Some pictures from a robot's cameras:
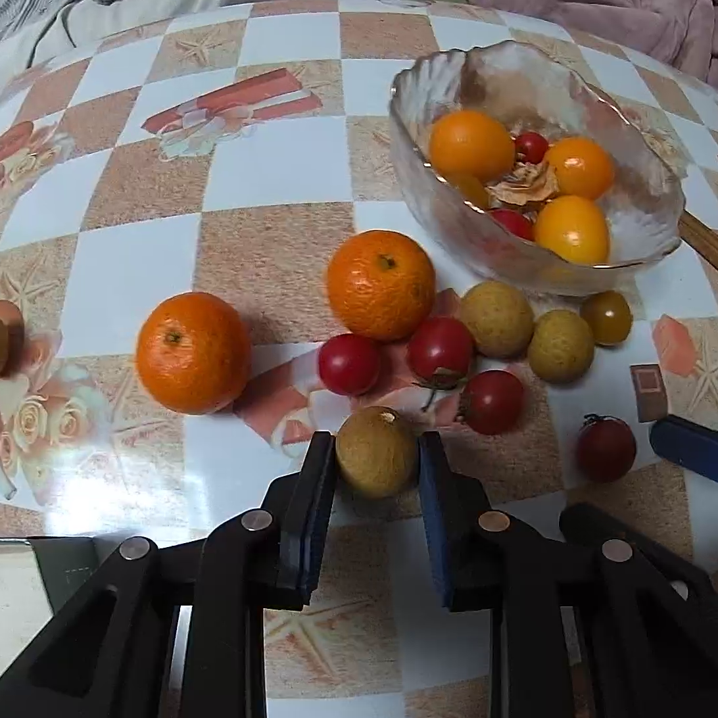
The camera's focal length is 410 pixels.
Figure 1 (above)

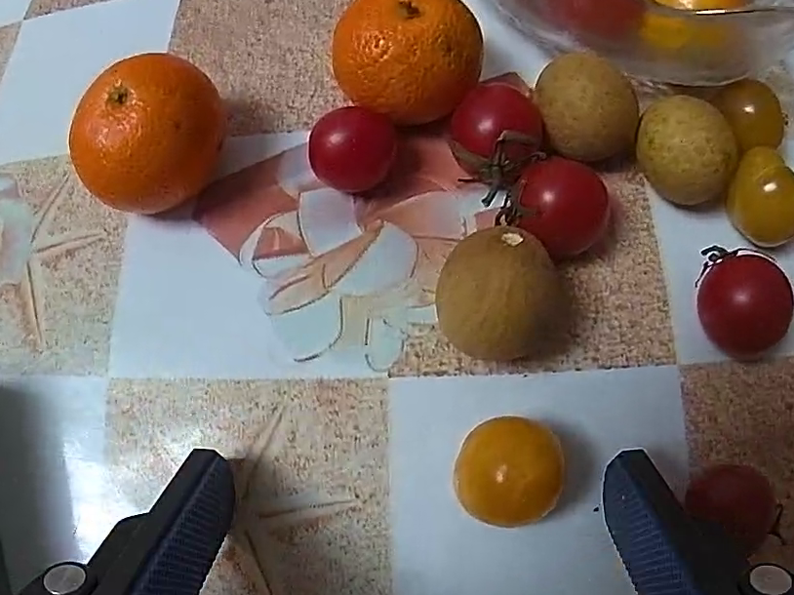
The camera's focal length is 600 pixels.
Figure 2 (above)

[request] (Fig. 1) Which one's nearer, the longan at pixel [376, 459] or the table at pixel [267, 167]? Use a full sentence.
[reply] Of the longan at pixel [376, 459] and the table at pixel [267, 167], nearest the camera position is the longan.
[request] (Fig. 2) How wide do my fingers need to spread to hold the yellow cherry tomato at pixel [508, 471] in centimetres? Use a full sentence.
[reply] The yellow cherry tomato at pixel [508, 471] has a width of 2.1 centimetres.
